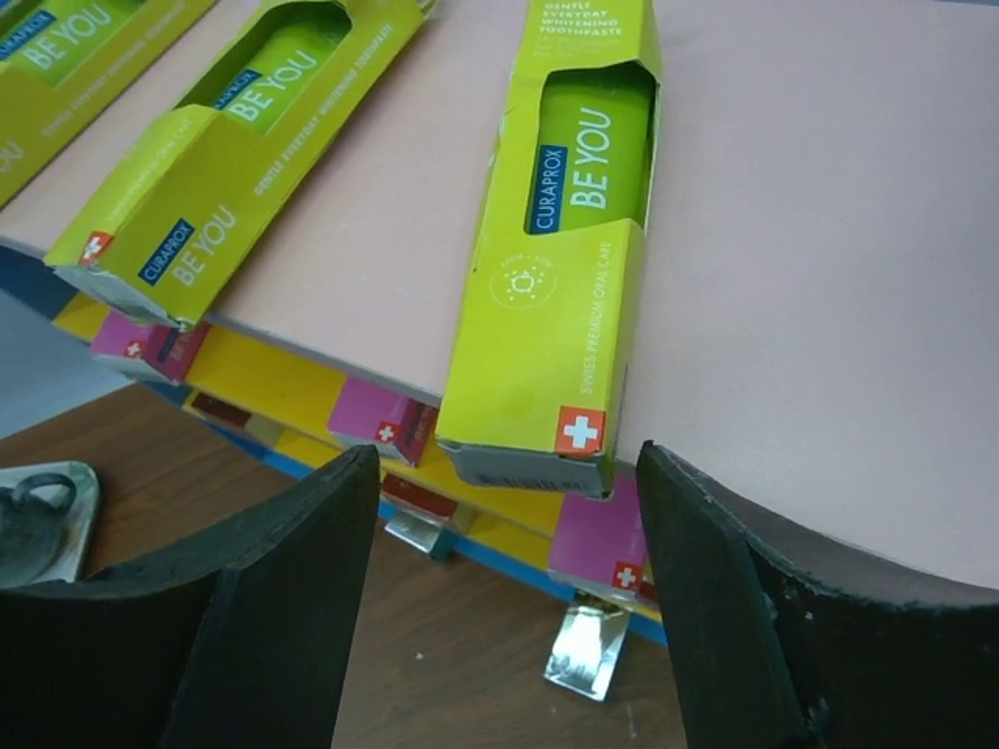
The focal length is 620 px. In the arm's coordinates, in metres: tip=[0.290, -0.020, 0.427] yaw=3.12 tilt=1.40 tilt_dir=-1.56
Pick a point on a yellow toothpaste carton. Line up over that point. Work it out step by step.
Yellow toothpaste carton: pixel (542, 347)
Where the gripper would land: (506, 457)
Error right in the picture ≈ 0.013 m
Error up in the picture ≈ 0.015 m
Picture right, in the arm's axes = (cos(yaw), sin(yaw)) = (cos(3.12), sin(3.12)) = (-1.000, 0.022)
Picture up, in the arm's axes = (-sin(yaw), cos(yaw)) = (-0.022, -1.000)
Move = error right * picture right + error up * picture up = 0.013 * (-1.000, 0.022) + 0.015 * (-0.022, -1.000) = (-0.013, -0.015) m
Goal = tip + move = (0.290, -0.020) + (-0.013, -0.015) = (0.277, -0.035) m
Length of the move = sqrt((-0.013)^2 + (-0.015)^2) = 0.01985 m
Lined up to begin with (within 0.02 m)? 0.01985 < 0.02, so yes
